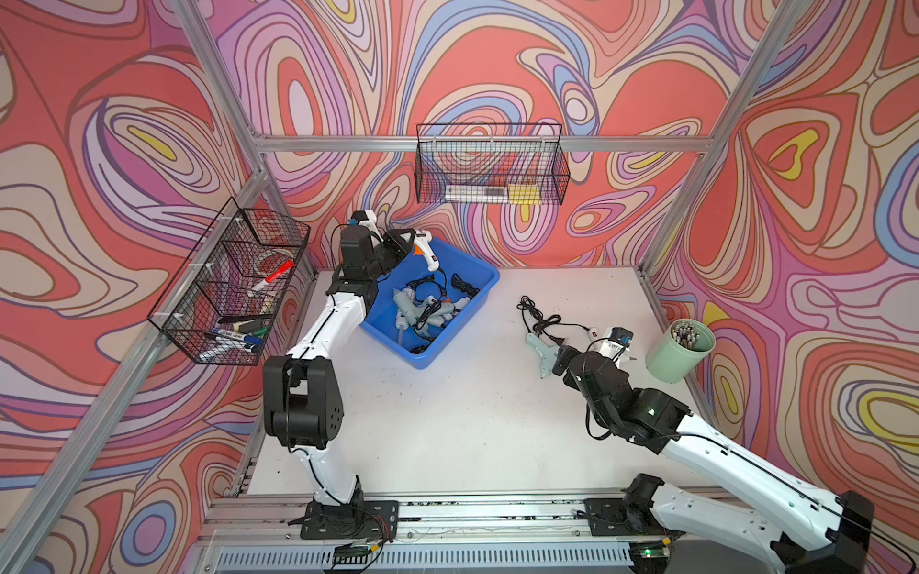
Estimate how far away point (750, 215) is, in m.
0.813
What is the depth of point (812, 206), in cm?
67.1
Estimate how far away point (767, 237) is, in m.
0.769
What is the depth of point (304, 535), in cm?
72.7
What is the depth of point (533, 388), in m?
0.946
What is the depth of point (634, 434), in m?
0.509
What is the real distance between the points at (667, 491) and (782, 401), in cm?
34.6
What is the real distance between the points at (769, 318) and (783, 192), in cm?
26.6
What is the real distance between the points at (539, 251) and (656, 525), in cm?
82.8
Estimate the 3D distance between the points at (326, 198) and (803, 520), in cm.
117.9
